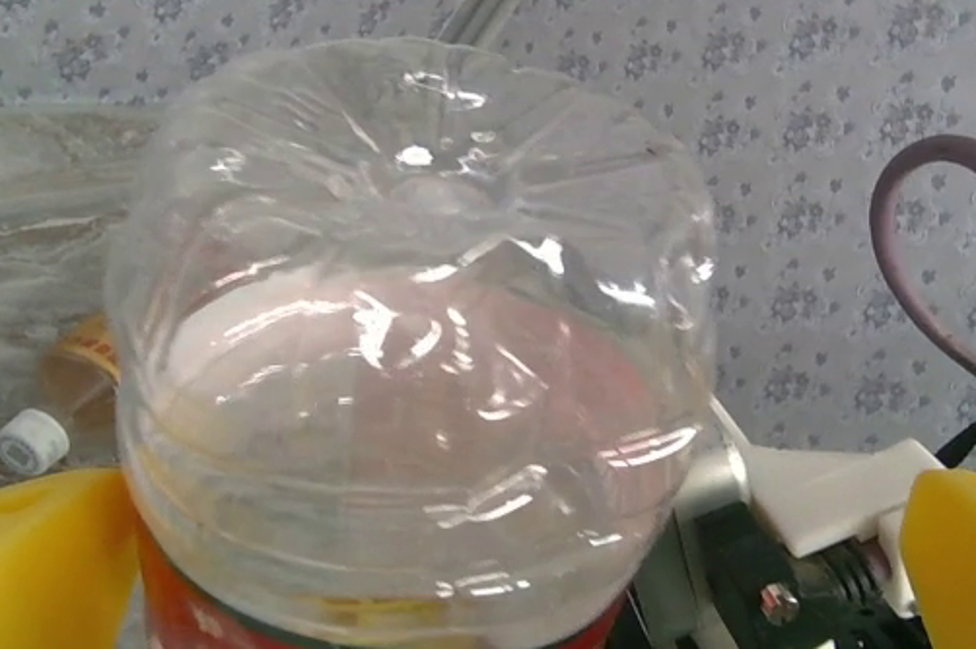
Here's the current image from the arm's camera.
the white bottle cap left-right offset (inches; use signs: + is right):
-9.5
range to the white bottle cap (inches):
14.7
